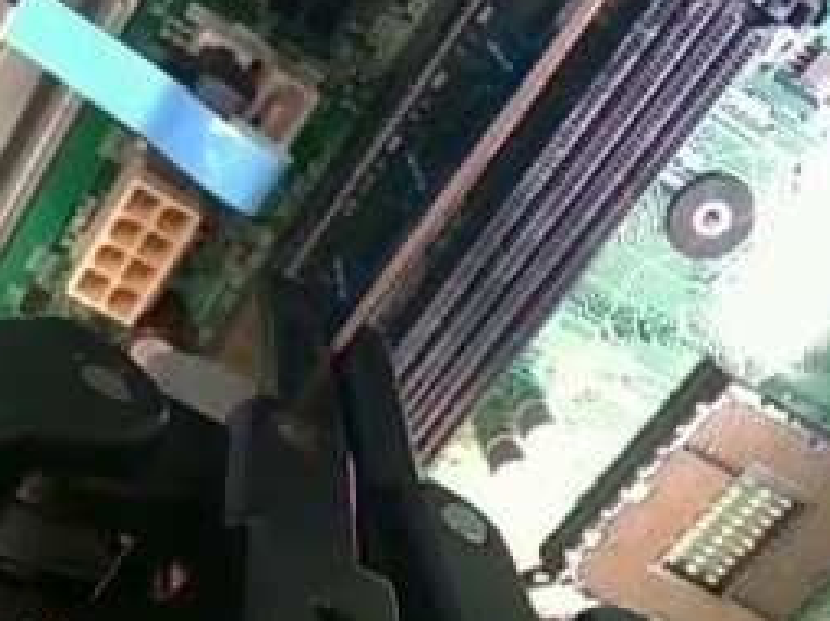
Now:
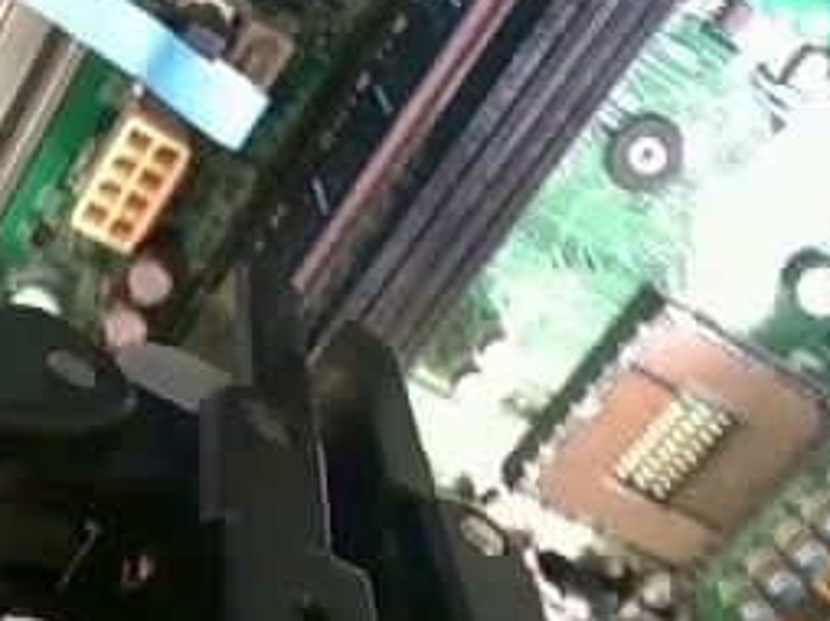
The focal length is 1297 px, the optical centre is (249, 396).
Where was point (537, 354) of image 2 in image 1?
[584, 433]
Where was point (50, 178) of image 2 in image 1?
[44, 238]
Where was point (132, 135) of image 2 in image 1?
[135, 196]
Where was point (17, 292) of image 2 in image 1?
hidden
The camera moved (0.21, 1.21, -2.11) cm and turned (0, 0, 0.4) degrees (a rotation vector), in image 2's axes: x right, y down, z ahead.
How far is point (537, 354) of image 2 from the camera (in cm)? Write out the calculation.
Same point in image 1: (584, 433)
Lens distortion: small
Without the rotation = (584, 433) rotated by (0, 0, -0.4) degrees = (584, 431)
Shift in y = 431 - 354 = 77 px
Pixels from centre = 431 - 396 = 35 px
Depth = (focal length × move down - pixels from centre × move ahead) / shift = (1297 × 1.21 - 35 × (-2.11)) / 77 = (1569.37 - (-73.85)) / 77 = 1643.22 / 77 = 21.3 cm
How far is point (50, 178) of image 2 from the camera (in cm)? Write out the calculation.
Same point in image 1: (44, 238)
Lens distortion: small
Without the rotation = (44, 238) rotated by (0, 0, -0.4) degrees = (43, 239)
Shift in y = 239 - 178 = 61 px
Pixels from centre = 239 - 396 = -157 px
Depth = (focal length × move down - pixels from centre × move ahead) / shift = (1297 × 1.21 - (-157) × (-2.11)) / 61 = (1569.37 - 331.27) / 61 = 1238.1 / 61 = 20.3 cm
